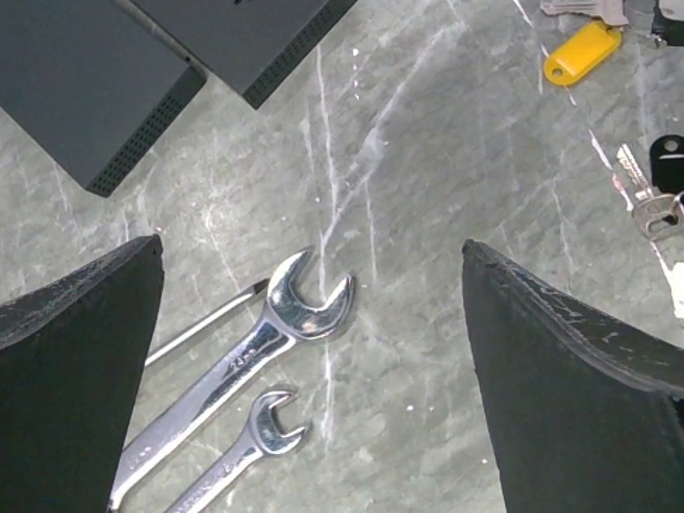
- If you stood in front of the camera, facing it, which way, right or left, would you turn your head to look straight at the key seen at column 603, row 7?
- left
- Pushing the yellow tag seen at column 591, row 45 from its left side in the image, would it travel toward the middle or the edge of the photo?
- the edge
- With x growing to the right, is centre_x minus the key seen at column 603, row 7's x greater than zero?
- no
